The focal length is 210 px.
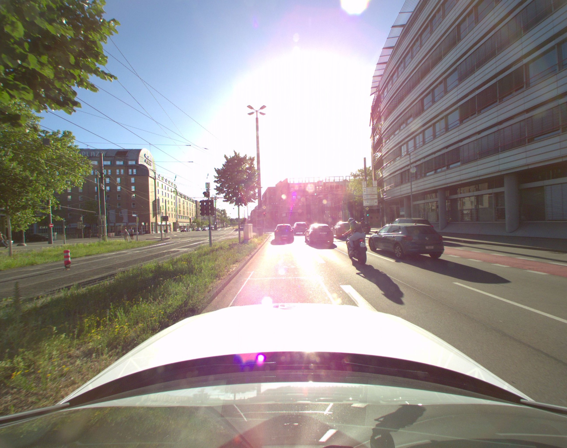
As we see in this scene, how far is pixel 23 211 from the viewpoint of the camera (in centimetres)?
1334

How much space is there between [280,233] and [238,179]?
21.9 feet

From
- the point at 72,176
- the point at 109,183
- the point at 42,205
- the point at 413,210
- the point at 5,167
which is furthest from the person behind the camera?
the point at 109,183

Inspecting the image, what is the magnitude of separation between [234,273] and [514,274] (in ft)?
26.0

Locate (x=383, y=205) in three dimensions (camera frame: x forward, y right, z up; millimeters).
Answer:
(38614, 17406, 3102)

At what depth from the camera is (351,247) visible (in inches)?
317

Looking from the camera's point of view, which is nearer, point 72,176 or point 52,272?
point 52,272

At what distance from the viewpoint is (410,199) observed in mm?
26273

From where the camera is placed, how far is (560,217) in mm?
12273

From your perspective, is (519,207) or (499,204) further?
(499,204)

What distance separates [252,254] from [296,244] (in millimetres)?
5501

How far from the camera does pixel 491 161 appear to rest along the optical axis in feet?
48.8

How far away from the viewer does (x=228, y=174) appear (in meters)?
12.9

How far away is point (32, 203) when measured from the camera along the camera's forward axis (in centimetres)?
1331

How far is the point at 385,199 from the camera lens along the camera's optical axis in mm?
31572

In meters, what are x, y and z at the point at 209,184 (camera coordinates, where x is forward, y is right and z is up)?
(14.79, -5.43, 2.60)

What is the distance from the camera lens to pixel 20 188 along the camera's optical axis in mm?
13209

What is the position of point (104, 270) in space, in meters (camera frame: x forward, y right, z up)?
(8.53, -7.35, -1.91)

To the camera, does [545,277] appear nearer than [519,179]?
Yes

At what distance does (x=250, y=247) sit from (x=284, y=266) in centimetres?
482

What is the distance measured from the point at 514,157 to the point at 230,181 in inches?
701

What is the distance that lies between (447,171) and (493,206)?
4452mm

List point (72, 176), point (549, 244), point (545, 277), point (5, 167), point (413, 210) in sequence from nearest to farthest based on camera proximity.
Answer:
point (545, 277), point (549, 244), point (5, 167), point (413, 210), point (72, 176)
